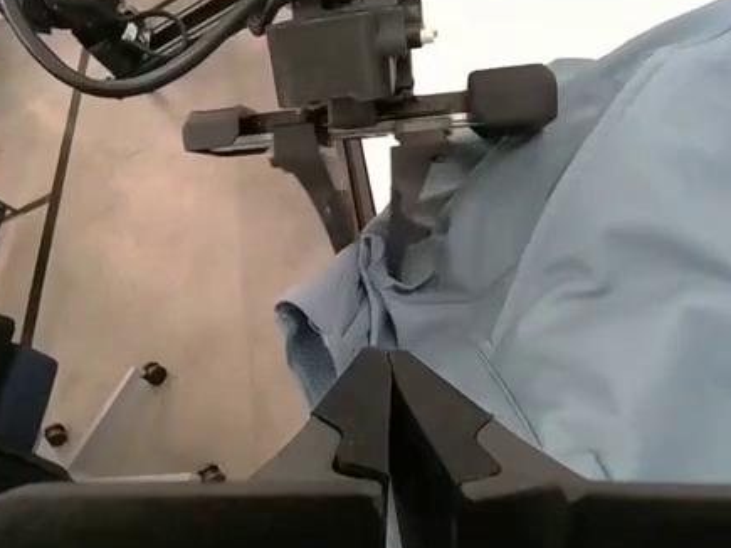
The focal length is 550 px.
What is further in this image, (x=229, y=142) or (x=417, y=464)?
(x=229, y=142)

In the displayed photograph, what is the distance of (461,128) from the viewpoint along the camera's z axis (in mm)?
258

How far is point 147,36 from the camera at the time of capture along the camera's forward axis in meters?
0.62

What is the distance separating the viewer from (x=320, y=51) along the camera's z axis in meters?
0.22

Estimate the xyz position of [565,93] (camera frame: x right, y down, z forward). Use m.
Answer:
(0.089, -0.081, 0.251)

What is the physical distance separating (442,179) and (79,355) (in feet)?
5.96

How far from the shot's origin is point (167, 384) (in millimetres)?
1528

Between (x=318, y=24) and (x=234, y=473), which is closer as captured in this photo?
(x=318, y=24)

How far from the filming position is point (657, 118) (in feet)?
0.76

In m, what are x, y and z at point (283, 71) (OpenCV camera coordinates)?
(-0.035, -0.084, 0.226)

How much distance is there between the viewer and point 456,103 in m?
0.26

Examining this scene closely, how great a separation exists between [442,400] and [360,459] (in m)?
0.02

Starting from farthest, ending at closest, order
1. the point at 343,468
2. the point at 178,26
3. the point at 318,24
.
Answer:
1. the point at 178,26
2. the point at 318,24
3. the point at 343,468

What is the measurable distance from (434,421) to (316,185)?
8.49 inches

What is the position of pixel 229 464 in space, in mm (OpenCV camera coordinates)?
(-339, 473, 1327)

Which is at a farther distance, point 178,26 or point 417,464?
point 178,26

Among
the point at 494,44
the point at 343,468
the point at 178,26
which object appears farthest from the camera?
the point at 178,26

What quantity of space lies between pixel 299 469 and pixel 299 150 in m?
0.22

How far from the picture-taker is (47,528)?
3.3 centimetres

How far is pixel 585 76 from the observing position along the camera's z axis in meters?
0.25

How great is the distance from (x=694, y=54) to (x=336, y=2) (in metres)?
0.15

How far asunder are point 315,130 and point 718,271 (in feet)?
0.59

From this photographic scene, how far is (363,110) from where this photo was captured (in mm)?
247
